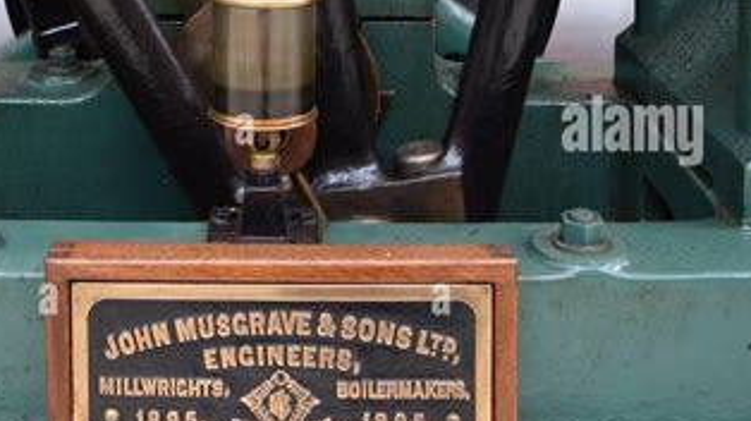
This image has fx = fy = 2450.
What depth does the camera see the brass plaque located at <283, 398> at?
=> The depth is 216.5 centimeters.
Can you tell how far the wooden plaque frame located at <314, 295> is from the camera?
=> 215.4 centimeters from the camera.
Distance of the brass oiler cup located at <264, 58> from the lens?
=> 230.2 centimeters, roughly.
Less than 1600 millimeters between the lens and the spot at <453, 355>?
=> nope
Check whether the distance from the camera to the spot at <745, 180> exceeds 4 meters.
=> nope
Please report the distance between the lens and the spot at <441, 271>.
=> 215.5 centimeters, roughly.
